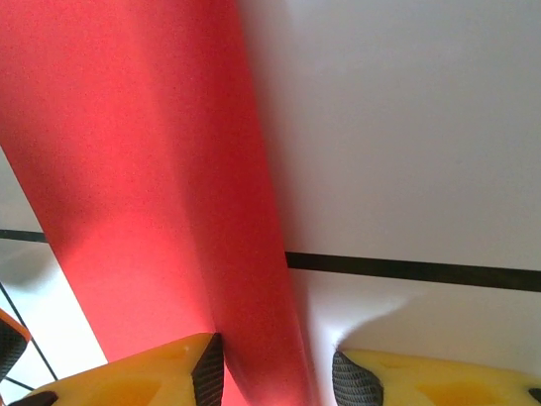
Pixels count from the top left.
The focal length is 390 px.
The depth of the spot at (448,355) is 65 millimeters.
In the depth comparison of the spot at (364,297) and the spot at (191,292), the closer one is the spot at (364,297).
The distance between the lens and the spot at (363,289) is 66 millimeters.
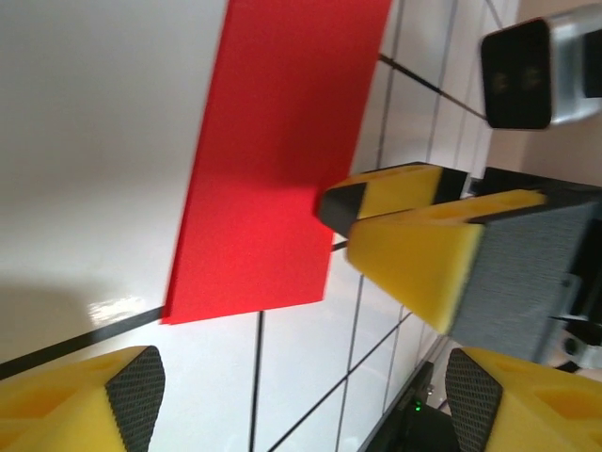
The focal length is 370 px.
The depth of the spot at (407,410) is 408 millimeters.
In the depth comparison of the spot at (458,401) and the spot at (376,375), the closer one is the spot at (458,401).
The distance between the lens and the spot at (559,40) is 132 millimeters.
